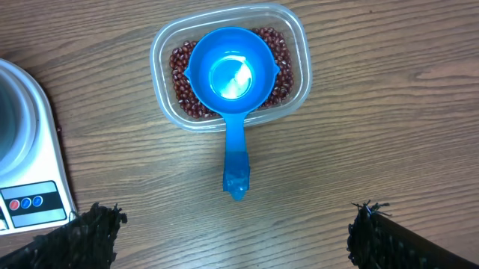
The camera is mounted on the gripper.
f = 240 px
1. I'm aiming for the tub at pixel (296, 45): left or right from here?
Right.
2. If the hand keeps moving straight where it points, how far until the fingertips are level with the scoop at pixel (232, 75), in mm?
206 millimeters.
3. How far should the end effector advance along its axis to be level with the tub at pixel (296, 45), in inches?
7.6 inches.
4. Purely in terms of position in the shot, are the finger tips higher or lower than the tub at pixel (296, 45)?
Lower.
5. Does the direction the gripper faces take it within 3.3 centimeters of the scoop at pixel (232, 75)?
Yes.
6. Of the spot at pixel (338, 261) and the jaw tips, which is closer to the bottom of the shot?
The spot at pixel (338, 261).
